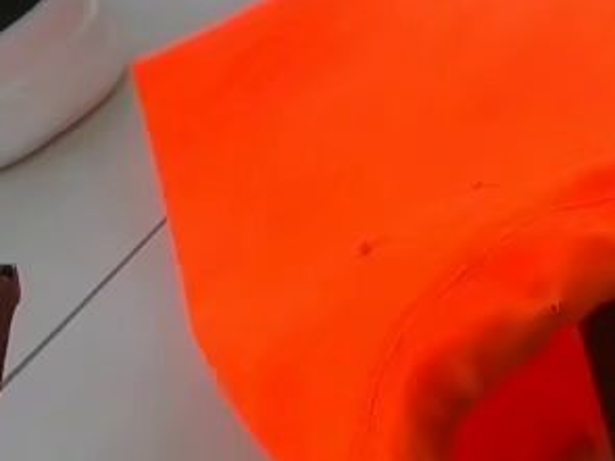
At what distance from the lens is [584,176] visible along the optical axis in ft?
0.36

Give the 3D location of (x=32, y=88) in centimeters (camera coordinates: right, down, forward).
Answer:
(-9.9, -5.1, 28.8)

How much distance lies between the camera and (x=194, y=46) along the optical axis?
25.3cm

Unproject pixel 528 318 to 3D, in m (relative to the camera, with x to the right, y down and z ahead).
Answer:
(0.024, 0.010, 0.094)

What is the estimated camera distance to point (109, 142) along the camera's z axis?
281 mm

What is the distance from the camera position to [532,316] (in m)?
0.09

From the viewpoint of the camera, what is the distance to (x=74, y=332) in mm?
205

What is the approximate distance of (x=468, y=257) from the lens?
0.10 metres

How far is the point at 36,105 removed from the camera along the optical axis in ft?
0.95

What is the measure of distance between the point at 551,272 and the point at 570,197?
14mm

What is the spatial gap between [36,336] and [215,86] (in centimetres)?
8.5

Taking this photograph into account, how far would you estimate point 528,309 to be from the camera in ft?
0.31

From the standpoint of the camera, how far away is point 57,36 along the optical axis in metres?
0.29

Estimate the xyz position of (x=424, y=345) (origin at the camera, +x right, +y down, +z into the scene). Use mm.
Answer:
(13, 13, 97)
